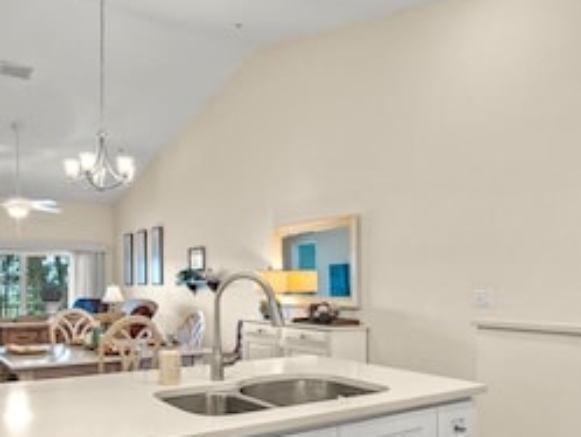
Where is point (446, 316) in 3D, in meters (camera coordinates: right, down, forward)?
(0.88, 0.61, 3.46)

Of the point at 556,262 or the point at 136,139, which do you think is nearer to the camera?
the point at 556,262

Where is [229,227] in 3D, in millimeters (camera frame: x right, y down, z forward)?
(-670, 132, 5716)

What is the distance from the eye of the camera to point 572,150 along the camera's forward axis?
301cm

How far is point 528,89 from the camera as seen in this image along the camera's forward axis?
3228 millimetres

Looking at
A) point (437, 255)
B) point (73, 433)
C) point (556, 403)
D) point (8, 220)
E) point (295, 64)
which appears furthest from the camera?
point (8, 220)

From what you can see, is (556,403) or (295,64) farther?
(295,64)

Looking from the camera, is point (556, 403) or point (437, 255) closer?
point (556, 403)

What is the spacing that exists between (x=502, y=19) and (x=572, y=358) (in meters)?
1.81

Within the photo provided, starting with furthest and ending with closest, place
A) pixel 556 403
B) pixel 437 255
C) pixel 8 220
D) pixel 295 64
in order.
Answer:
pixel 8 220
pixel 295 64
pixel 437 255
pixel 556 403

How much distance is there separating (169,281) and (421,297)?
423 cm

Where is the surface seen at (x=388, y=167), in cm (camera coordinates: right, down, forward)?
(60, -30, 394)

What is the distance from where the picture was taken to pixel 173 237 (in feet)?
22.9

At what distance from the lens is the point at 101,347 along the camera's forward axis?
3484 mm

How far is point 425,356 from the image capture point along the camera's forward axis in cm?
354

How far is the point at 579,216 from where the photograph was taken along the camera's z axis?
2.94 meters

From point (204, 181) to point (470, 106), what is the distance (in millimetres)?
3452

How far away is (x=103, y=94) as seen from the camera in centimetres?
601

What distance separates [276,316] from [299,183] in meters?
2.85

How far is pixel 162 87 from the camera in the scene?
6048mm

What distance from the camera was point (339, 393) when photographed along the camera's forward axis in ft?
6.82

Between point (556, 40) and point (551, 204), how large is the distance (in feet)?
2.63

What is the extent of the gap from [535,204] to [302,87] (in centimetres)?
227
